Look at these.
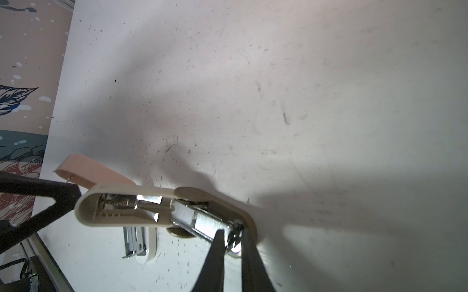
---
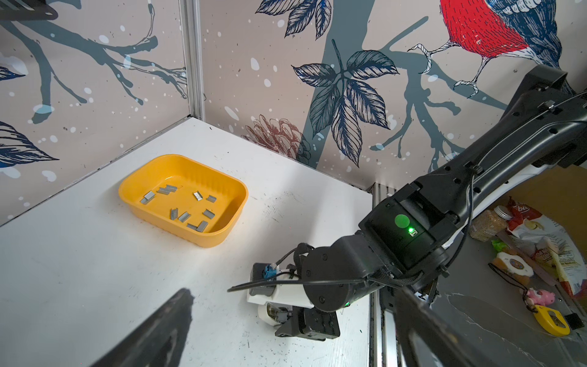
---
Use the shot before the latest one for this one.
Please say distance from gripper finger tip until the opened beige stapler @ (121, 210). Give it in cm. 7.4
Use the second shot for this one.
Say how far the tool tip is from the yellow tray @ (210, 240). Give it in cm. 36.1
